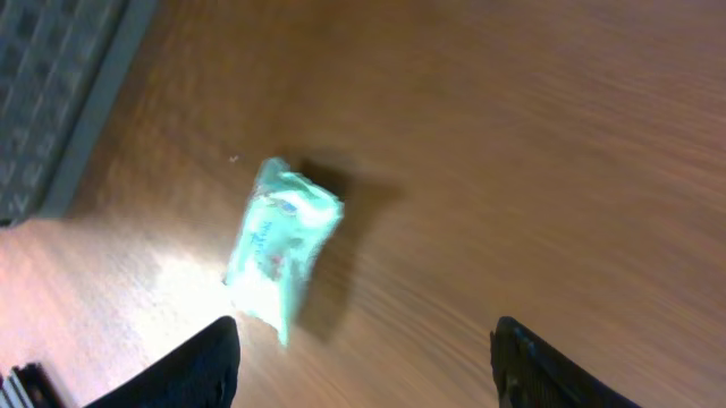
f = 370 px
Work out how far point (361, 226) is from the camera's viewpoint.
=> It's 0.277m away.
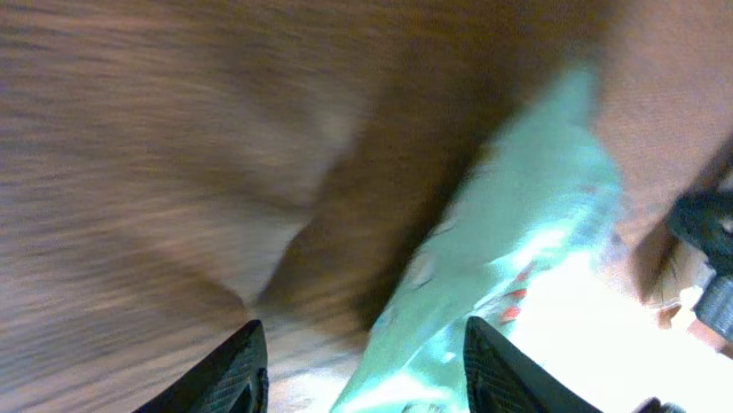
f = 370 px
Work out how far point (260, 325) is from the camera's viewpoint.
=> It's 0.091m away.
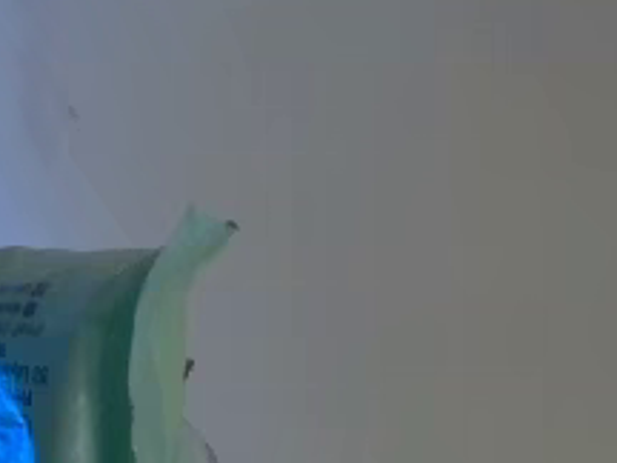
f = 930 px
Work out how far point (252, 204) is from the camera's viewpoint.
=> It's 0.216m away.
